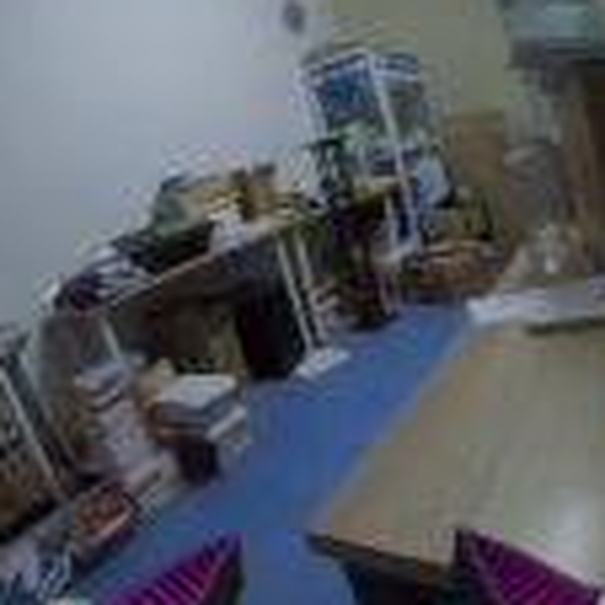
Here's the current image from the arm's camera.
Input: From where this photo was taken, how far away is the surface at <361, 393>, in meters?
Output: 1.992 m
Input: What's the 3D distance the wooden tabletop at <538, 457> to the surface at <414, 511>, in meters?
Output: 0.098 m
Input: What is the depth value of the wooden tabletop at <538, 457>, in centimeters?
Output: 28.7 cm
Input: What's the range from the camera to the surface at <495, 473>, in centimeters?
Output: 28.6 cm
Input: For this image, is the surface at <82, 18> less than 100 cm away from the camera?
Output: no
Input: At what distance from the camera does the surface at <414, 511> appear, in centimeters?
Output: 27.8 cm
